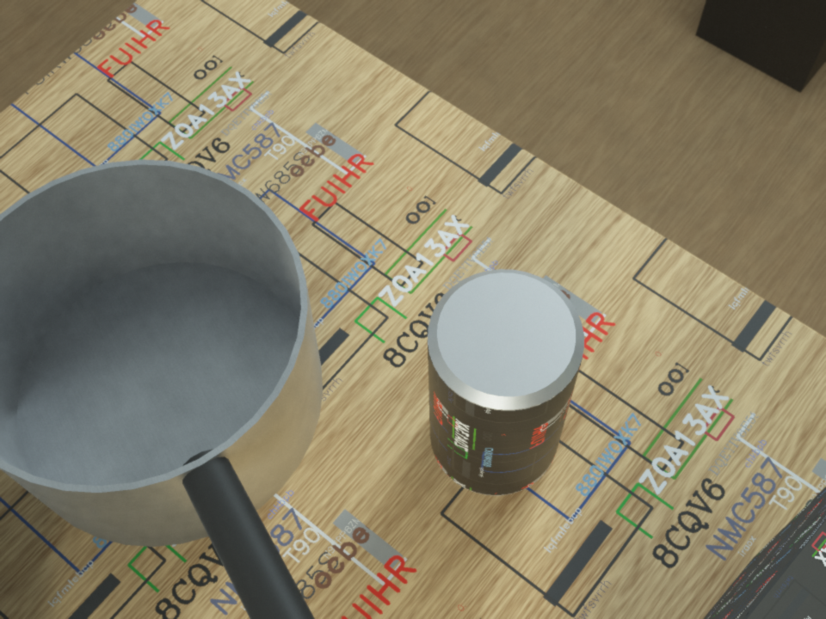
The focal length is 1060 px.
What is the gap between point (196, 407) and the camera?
0.560m

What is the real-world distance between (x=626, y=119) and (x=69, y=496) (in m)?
1.464

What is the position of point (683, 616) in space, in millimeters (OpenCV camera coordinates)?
(129, 147, 508)

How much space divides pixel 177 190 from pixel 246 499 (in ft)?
0.580

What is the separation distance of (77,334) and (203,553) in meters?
0.144

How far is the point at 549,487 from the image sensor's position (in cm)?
53.9

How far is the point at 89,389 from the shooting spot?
0.566 m

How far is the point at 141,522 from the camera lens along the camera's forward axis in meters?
0.490

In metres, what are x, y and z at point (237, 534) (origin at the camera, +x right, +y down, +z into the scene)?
(-0.071, 0.091, 0.428)

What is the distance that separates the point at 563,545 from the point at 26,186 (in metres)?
0.375

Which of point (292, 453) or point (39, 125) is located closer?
point (292, 453)

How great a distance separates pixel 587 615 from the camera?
0.509 metres

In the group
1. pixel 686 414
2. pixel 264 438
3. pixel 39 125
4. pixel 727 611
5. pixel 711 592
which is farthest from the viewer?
pixel 39 125

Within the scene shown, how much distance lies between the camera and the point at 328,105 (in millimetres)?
656

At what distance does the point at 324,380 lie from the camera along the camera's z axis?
57.0cm

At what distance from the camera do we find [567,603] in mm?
512

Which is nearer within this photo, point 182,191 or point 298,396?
point 298,396
